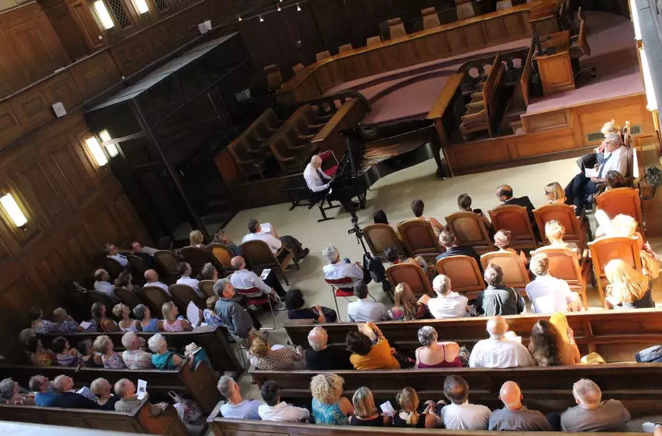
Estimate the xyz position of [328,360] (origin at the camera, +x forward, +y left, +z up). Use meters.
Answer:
(4.57, 0.02, -1.20)

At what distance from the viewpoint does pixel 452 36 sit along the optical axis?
1186 cm

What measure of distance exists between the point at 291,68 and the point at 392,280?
969cm

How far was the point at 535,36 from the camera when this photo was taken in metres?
8.81

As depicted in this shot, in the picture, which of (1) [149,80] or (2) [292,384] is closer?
(2) [292,384]

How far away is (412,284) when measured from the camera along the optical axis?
18.9 feet

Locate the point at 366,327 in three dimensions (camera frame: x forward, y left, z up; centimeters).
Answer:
(449, -29, -90)

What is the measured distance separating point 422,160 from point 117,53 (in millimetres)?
6172

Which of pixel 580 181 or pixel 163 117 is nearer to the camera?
pixel 580 181

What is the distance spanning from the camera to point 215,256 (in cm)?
771

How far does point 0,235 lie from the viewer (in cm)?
792

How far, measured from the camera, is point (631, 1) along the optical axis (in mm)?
5996

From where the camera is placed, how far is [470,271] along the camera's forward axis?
5.33 meters

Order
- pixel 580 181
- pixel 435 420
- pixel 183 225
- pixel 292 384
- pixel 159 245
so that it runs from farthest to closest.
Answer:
pixel 183 225, pixel 159 245, pixel 580 181, pixel 292 384, pixel 435 420

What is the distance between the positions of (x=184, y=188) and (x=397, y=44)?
19.5ft

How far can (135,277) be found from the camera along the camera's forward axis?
901cm

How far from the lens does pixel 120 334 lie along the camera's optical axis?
6402mm

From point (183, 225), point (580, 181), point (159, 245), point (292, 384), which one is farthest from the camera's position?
point (183, 225)

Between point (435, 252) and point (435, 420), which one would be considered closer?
point (435, 420)

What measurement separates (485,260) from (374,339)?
141cm

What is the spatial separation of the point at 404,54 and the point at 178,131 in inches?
213

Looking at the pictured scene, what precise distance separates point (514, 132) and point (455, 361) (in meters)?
5.28

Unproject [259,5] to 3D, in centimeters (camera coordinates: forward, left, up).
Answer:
(1383, 181, 540)
